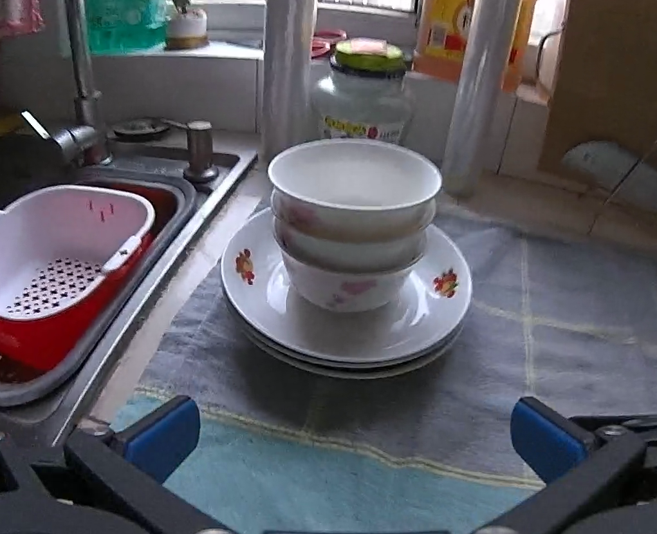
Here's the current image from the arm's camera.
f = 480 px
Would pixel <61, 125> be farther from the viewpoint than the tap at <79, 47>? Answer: yep
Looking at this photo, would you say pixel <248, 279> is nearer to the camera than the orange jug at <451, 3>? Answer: yep
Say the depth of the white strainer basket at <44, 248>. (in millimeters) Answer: around 485 mm
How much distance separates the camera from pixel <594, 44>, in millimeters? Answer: around 425 mm
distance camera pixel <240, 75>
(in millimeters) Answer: around 584 mm
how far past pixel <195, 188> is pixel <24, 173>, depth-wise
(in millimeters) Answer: around 93 mm
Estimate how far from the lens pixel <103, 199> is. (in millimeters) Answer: around 476 mm
